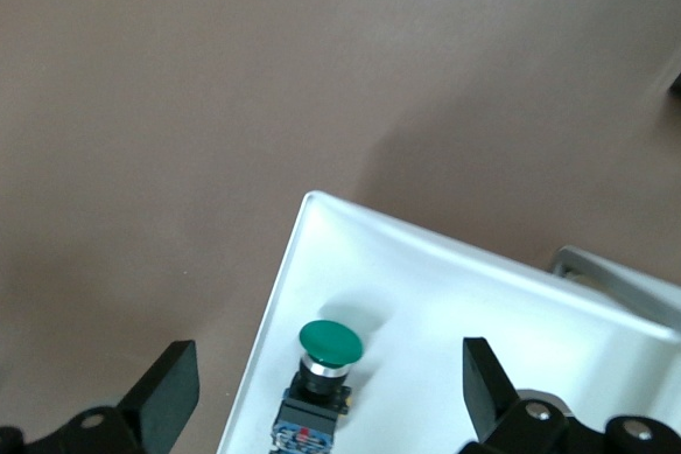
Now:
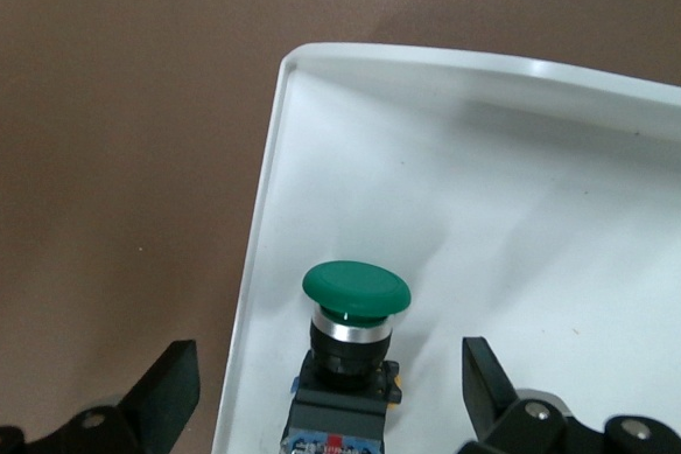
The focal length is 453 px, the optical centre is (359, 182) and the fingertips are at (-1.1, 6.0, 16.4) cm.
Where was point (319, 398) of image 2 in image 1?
[298, 404]
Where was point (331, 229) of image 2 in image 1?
[322, 299]
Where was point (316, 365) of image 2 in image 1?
[300, 384]
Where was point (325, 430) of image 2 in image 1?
[300, 423]
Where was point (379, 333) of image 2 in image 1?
[340, 372]
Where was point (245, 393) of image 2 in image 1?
[253, 391]
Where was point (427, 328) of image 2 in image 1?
[373, 369]
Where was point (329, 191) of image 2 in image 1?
[324, 276]
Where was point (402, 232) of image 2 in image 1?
[366, 308]
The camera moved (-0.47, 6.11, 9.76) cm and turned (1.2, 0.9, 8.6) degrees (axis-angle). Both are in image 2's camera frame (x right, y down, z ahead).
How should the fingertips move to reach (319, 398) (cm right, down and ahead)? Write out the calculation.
Match in image 1: (298, 404)
Lens distortion: small
Without the rotation = (298, 404) rotated by (-1.2, -0.9, -8.6) degrees = (325, 424)
Parallax in y = 424 - 398 = 26 px
Pixels from centre = 424 - 182 = 242 px
Depth = (focal length * move down - pixels from centre * move ahead) / parallax = (453 * 6.11 - 242 * 9.76) / 26 = (2767.83 - 2361.92) / 26 = 405.91 / 26 = 15.6 cm
Right of the camera = (x - centre x) * depth / focal length = (319 - 359) * 15.6 / 453 = -1.4 cm
Down from the camera = (y - centre y) * depth / focal length = (398 - 182) * 15.6 / 453 = 7.4 cm
Offset = (right, down, depth) - fingertips = (-1.4, 7.4, 15.6) - (-1.1, 6.0, 16.4) = (-0.3, 1.4, -0.8) cm
Between the fingers? maybe
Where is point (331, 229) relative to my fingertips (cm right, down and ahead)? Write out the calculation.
Match in image 1: (322, 299)
Lens distortion: small
Without the rotation = (322, 299) rotated by (-1.2, -0.9, -8.6) degrees = (333, 314)
Parallax in y = 314 - 229 = 85 px
Pixels from centre = 314 - 182 = 132 px
Depth = (focal length * move down - pixels from centre * move ahead) / parallax = (453 * 6.11 - 132 * 9.76) / 85 = (2767.83 - 1288.32) / 85 = 1479.51 / 85 = 17.4 cm
Right of the camera = (x - centre x) * depth / focal length = (331 - 359) * 17.4 / 453 = -1.1 cm
Down from the camera = (y - centre y) * depth / focal length = (229 - 182) * 17.4 / 453 = 1.8 cm
Offset = (right, down, depth) - fingertips = (-1.1, 1.8, 17.4) - (-1.1, 6.0, 16.4) = (0.0, -4.2, 1.0) cm
Between the fingers? no
